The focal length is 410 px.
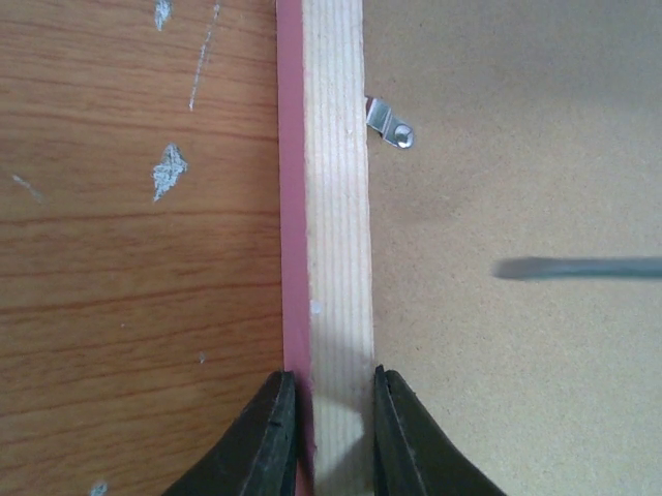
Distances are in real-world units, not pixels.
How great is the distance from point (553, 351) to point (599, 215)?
0.056 metres

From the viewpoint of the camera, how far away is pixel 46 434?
80 millimetres

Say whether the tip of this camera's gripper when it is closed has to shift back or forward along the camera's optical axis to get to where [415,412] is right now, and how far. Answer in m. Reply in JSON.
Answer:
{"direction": "back", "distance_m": 0.025}

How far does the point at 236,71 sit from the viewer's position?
0.333 feet

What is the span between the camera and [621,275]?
152 millimetres

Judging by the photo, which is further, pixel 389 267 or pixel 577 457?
pixel 577 457

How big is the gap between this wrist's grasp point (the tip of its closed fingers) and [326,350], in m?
0.017

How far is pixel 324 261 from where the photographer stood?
8.7 cm

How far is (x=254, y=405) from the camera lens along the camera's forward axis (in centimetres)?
7.3

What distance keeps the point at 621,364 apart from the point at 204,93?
169 mm

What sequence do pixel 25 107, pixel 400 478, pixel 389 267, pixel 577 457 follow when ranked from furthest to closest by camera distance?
pixel 577 457 → pixel 389 267 → pixel 25 107 → pixel 400 478

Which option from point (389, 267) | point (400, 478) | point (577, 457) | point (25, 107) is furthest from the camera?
point (577, 457)

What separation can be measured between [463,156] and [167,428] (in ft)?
0.363

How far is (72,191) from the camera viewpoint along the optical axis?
0.085 meters

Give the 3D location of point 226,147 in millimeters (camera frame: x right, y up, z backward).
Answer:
(-25, 25, -99)

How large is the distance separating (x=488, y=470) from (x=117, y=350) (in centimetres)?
11.0

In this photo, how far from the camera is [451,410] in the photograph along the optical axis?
4.66 inches

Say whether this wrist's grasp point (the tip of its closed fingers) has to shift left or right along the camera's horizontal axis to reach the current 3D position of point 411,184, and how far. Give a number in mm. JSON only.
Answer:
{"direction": "right", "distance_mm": 23}

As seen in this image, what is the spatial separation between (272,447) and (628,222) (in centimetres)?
16.1

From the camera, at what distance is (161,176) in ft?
0.304

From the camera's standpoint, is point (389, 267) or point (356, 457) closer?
point (356, 457)

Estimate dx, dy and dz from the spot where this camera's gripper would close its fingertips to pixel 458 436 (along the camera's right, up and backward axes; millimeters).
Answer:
(37, -20, -23)

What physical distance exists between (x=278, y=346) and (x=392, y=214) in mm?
48

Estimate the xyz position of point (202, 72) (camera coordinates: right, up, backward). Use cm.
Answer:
(-3.1, 4.3, -9.8)

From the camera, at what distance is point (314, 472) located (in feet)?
0.263

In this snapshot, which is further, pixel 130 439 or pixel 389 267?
pixel 389 267

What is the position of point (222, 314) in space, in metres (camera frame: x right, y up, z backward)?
(-0.025, -0.015, -0.096)
